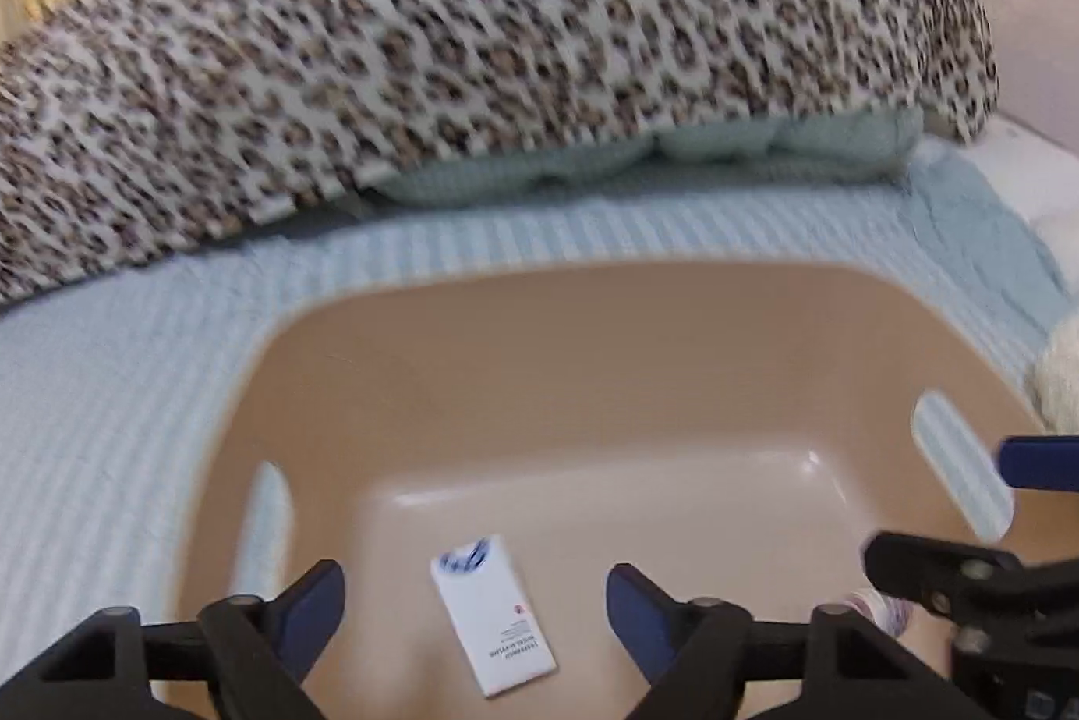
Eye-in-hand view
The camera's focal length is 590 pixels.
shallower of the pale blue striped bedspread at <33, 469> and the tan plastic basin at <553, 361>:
tan plastic basin
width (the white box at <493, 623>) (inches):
1.3
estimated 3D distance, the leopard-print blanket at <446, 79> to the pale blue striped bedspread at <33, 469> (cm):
43.3
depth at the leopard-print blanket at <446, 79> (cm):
41.6
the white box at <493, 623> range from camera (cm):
23.5
